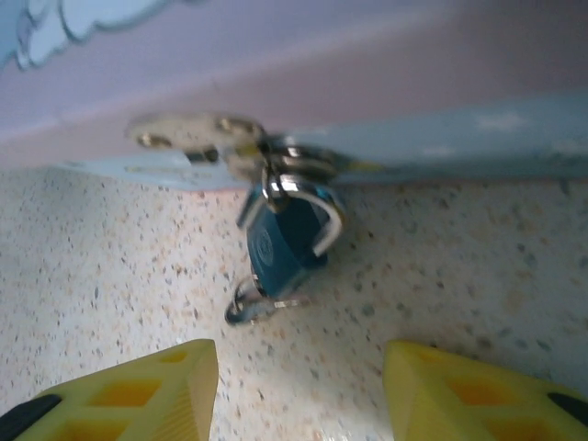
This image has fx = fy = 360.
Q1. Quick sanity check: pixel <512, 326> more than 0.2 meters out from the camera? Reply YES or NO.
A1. NO

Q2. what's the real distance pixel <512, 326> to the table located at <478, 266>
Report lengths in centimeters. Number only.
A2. 1.5

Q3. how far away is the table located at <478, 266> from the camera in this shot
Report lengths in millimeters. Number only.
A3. 85

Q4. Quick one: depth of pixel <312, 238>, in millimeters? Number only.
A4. 86

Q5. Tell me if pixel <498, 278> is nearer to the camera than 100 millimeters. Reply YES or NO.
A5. YES

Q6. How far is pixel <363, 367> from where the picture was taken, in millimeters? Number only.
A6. 99

